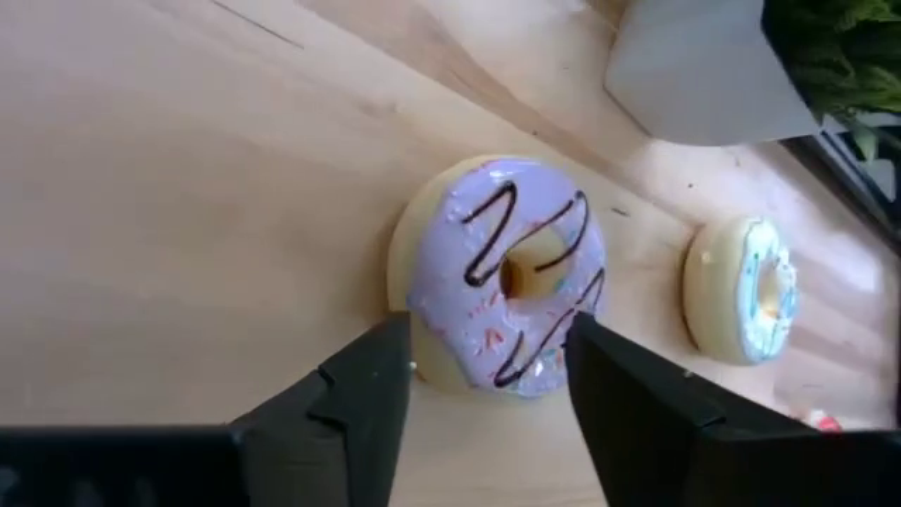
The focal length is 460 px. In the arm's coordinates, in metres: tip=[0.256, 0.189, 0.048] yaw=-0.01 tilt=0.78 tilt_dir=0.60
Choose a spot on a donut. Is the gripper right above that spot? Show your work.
Donut: pixel (499, 254)
Spot straight below the gripper: (451, 332)
Gap right in the image ≈ 0.015 m
Gap up in the image ≈ 0.021 m
Image right, in the arm's axes = (cos(yaw), sin(yaw)) = (cos(-0.01), sin(-0.01)) = (1.000, -0.010)
Image up, in the arm's axes = (-sin(yaw), cos(yaw)) = (0.010, 1.000)
Move = gap right × image right + gap up × image up = 0.015 × (1.000, -0.010) + 0.021 × (0.010, 1.000) = (0.015, 0.021) m
Goal = tip + move = (0.256, 0.189) + (0.015, 0.021) = (0.271, 0.210) m
Length of the move = √(0.015² + 0.021²) = 0.026 m
Lined up (within 0.02 m)? 0.026 ≥ 0.02, so no
